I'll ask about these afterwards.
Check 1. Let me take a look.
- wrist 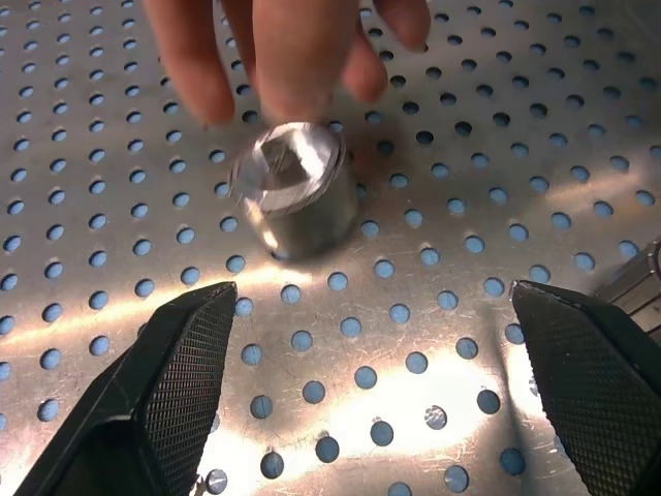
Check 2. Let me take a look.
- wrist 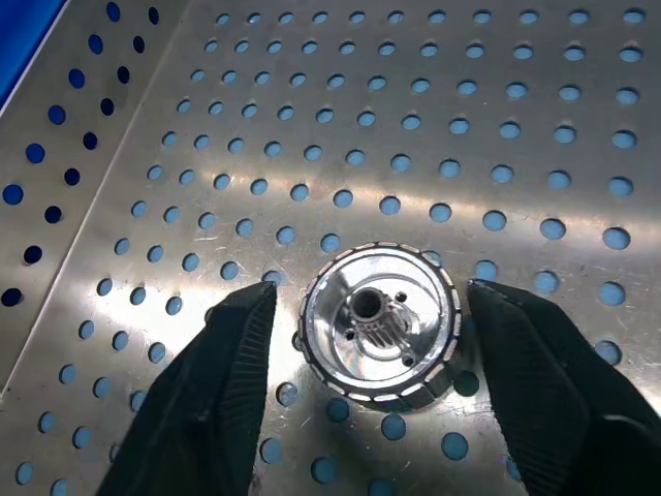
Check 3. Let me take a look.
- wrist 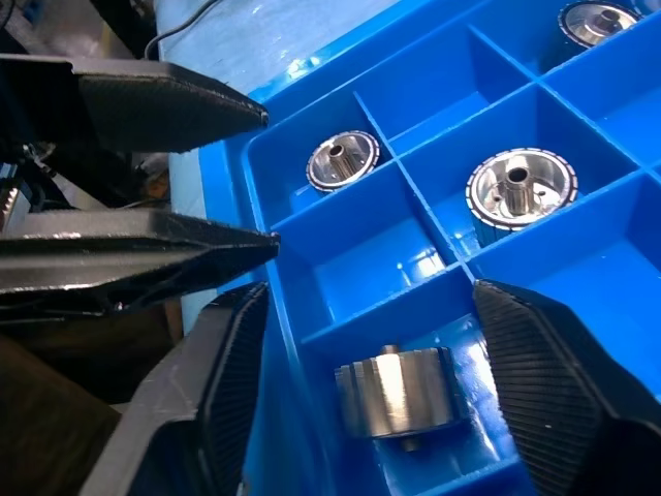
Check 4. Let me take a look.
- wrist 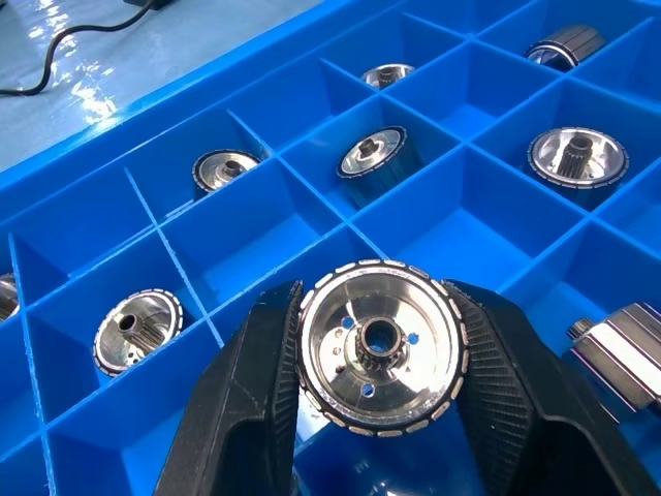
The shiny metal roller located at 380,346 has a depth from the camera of 8.8 cm.
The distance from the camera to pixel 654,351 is 10.1 cm.
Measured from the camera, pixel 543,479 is 6.3 cm away.
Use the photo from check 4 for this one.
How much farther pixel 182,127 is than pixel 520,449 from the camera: 12.4 cm.
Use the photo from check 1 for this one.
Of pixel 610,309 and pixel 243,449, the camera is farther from pixel 243,449.
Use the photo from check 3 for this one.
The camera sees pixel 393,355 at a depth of 11.9 cm.
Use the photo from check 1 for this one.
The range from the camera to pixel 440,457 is 11.6 cm.
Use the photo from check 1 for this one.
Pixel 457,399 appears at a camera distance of 12.2 cm.
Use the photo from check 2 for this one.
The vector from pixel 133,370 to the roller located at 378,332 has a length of 8.7 cm.
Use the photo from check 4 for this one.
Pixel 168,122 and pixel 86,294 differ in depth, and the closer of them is pixel 86,294.
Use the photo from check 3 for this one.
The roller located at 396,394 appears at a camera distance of 11.5 cm.
